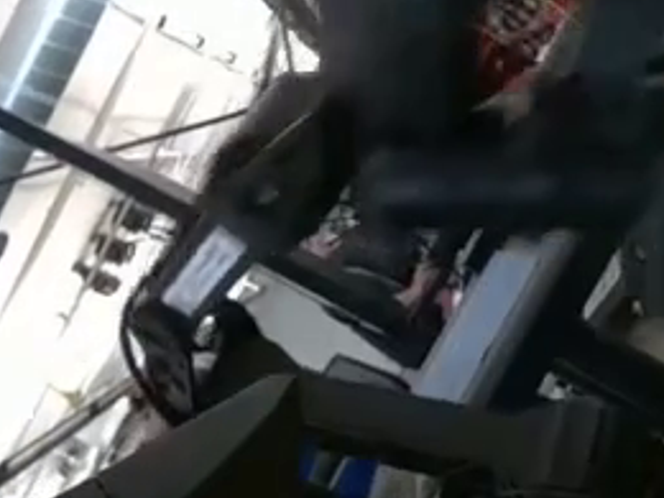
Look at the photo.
- Please tell me the depth of pixel <77, 256> as seen from the camera. Tell me briefly.
- Somewhere near 428 centimetres.
- Please tell me the depth of pixel <609, 123> as seen from the camera. Tell me briefly.
- Somewhere near 32 centimetres.
- Please tell me the depth of pixel <14, 453> as seen from the camera. Tell me briefly.
- Somewhere near 418 centimetres.
- Please tell me the depth of pixel <514, 271> as seen from the camera. Tell me briefly.
- Somewhere near 101 centimetres.
- Please tell me the depth of pixel <80, 294> as seen from the camera. Tell me briefly.
- Somewhere near 432 centimetres.
- Please tell me the depth of pixel <231, 34> as seen from the camera. Tell me briefly.
- Somewhere near 435 centimetres.
- Report the depth value at pixel <6, 195>. Tell me briefly.
- About 307 centimetres.
